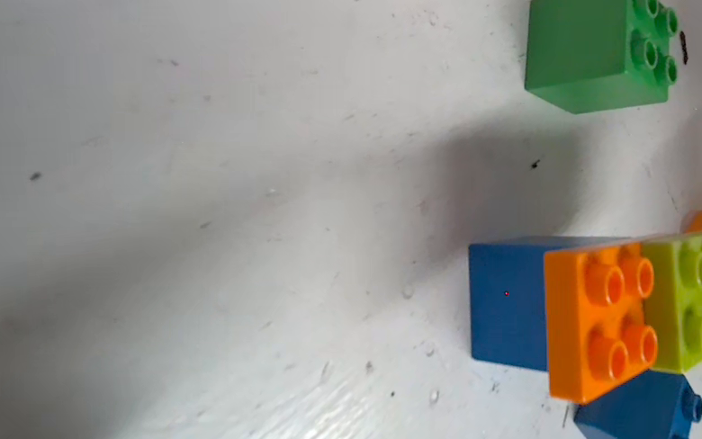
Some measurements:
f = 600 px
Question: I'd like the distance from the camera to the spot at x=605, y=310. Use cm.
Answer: 13.7

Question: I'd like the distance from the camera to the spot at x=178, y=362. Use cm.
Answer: 13.0

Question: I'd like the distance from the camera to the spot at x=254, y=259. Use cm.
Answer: 13.8

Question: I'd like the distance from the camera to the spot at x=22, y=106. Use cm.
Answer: 11.4

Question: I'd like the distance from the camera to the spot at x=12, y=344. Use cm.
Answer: 11.5

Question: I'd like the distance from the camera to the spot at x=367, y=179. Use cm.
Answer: 15.6

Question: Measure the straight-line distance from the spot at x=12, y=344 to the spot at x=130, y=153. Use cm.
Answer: 3.3

